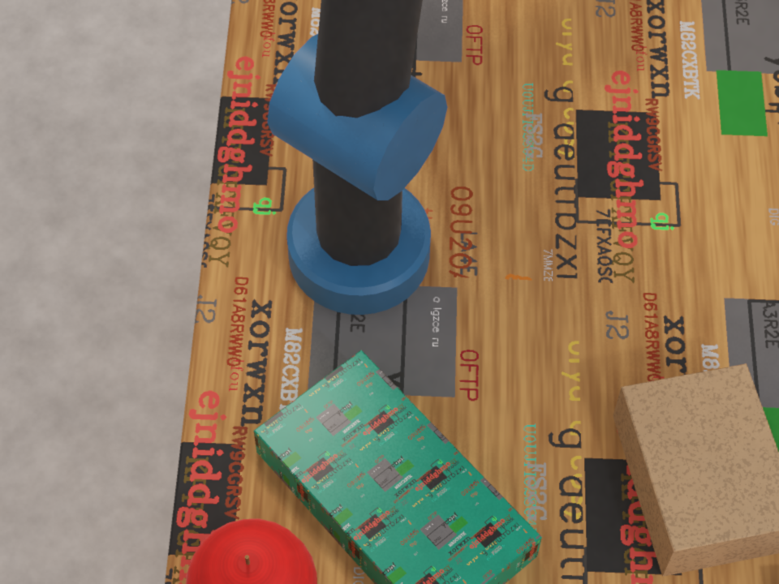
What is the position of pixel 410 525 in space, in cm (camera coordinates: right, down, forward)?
(1.3, 14.9, 103.1)

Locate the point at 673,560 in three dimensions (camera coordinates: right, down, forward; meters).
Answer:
(0.181, 0.171, 1.028)

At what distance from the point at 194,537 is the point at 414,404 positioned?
0.18m

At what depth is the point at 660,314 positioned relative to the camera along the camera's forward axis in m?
1.15

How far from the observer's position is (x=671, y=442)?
1.05 m

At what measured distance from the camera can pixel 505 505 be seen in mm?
1039

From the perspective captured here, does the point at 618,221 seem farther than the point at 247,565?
Yes

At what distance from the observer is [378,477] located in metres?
1.05

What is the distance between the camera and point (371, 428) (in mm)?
1065

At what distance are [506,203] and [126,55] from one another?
1.33 m

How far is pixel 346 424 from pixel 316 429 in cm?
2.0

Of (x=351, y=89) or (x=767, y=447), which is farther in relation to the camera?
(x=767, y=447)

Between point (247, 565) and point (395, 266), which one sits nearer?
point (247, 565)

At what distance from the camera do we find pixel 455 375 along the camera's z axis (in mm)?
1126

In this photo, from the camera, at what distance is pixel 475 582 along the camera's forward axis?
1.01 meters

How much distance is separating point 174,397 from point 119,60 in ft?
1.88

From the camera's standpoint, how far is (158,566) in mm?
2004
